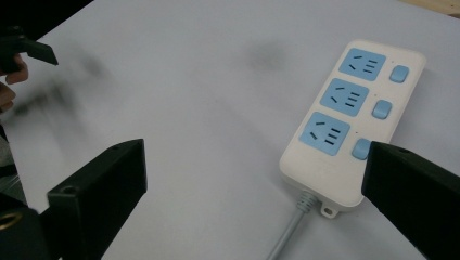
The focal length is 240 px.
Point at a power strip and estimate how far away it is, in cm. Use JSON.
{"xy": [352, 118], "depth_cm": 20.6}
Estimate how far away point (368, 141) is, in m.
0.192
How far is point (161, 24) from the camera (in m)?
0.391
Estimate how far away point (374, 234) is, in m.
0.186
